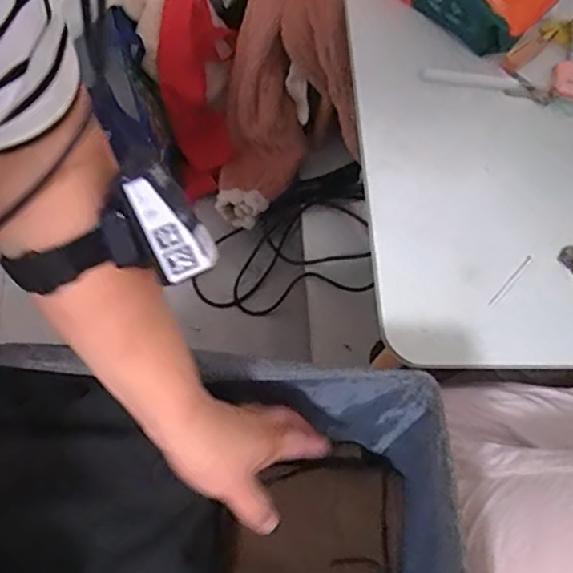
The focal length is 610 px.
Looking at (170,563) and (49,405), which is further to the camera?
(49,405)

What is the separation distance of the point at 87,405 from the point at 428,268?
0.362 meters

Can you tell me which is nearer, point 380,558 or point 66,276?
point 66,276

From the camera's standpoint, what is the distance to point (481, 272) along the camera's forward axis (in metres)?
0.640

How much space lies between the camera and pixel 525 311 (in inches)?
24.68

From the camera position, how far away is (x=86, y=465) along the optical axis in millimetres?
471

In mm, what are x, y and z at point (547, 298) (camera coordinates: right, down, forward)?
(254, 13, 638)

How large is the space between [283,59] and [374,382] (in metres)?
0.687

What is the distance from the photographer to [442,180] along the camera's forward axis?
2.257 feet

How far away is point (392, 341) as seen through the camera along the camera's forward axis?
23.97 inches

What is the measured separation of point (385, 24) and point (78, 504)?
25.11 inches

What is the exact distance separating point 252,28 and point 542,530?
86.5cm

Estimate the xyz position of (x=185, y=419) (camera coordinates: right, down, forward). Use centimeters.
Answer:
(-6.3, 8.3, 36.9)

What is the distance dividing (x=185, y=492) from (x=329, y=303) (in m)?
0.627

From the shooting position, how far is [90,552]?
0.450m

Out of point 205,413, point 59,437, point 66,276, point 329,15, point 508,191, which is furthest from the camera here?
point 329,15

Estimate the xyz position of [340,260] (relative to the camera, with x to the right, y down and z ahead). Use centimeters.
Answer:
(8.8, -4.2, 105.7)

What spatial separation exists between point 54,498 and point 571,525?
1.247 feet

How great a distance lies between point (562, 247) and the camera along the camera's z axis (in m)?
0.655

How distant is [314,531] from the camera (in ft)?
1.622

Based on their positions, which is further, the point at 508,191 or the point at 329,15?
the point at 329,15

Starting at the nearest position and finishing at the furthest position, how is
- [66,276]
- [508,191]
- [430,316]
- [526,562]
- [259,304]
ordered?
[66,276]
[526,562]
[430,316]
[508,191]
[259,304]

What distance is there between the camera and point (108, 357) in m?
0.348
